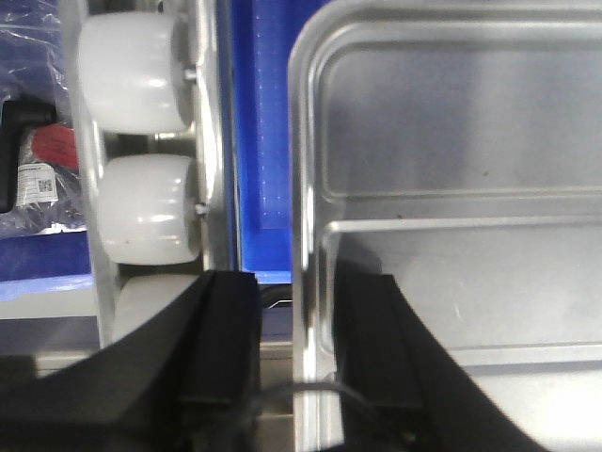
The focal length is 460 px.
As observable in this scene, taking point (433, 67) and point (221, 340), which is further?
point (433, 67)

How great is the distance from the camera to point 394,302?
0.331 feet

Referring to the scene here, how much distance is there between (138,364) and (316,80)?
2.90 inches

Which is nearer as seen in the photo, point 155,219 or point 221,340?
point 221,340

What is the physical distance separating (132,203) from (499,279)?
0.105 meters

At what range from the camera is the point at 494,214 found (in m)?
0.125

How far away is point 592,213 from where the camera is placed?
0.126 meters

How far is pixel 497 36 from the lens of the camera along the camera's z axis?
11.1 centimetres

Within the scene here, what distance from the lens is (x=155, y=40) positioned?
0.122m

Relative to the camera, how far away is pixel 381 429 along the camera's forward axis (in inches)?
2.80

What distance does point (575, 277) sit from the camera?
13.1 cm

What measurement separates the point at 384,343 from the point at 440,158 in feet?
0.184

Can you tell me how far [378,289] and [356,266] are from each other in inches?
0.80

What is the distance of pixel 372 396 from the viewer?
73 millimetres

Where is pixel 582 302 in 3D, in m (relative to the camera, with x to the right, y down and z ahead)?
(0.083, 0.028, 0.133)

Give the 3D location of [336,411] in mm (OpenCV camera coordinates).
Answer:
(13, 60, 135)

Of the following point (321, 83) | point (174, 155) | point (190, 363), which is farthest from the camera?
point (174, 155)

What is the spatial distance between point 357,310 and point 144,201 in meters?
0.069

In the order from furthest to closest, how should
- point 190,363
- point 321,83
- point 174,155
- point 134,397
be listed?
point 174,155 > point 321,83 > point 190,363 > point 134,397

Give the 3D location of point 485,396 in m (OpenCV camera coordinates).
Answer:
(0.031, 0.030, 0.073)

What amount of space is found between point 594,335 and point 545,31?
89 millimetres

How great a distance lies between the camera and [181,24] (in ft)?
0.417

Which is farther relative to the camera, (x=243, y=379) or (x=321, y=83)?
(x=321, y=83)
